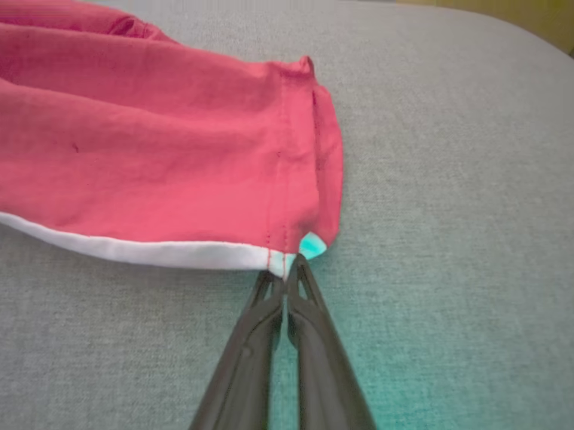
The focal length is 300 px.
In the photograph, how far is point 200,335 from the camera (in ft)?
0.355

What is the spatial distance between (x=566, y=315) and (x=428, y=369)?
2.80 inches

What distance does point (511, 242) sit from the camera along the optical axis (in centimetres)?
14.2

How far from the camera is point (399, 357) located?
0.110 metres

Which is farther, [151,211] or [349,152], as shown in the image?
[349,152]

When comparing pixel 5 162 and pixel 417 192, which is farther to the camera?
pixel 417 192

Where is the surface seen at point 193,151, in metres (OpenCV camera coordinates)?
(-0.041, -0.027, 0.130)

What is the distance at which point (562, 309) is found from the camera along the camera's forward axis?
0.409 feet

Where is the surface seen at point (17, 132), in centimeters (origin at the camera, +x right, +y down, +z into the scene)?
(-10.8, -3.3, 11.6)

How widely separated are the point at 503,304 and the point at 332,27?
0.819ft

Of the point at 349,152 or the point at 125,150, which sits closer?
the point at 125,150

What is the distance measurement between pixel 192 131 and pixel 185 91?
1.26 inches

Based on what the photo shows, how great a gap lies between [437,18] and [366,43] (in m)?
0.132

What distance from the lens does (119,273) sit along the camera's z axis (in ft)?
0.384

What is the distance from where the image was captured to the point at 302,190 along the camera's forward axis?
0.124 meters

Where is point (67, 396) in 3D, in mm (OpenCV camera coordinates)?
(-77, 64, 94)

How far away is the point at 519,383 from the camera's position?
0.109m

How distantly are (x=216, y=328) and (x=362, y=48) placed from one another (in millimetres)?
234

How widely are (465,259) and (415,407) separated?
6.9 cm

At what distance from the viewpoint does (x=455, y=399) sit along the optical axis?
10.5cm

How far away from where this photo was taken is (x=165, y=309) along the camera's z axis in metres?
0.112
